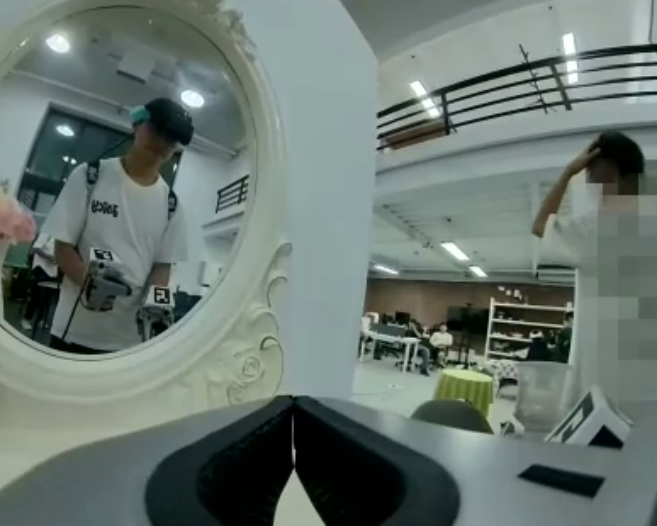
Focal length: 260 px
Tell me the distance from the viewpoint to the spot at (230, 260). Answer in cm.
40.6 cm, roughly.
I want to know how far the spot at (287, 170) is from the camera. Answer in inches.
Roughly 18.4 in.
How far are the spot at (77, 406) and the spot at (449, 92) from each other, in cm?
Around 398.5 cm.
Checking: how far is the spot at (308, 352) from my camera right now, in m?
About 0.545 m from the camera.
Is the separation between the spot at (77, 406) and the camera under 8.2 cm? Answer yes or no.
no
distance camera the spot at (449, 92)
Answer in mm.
Estimated at 2836 mm.
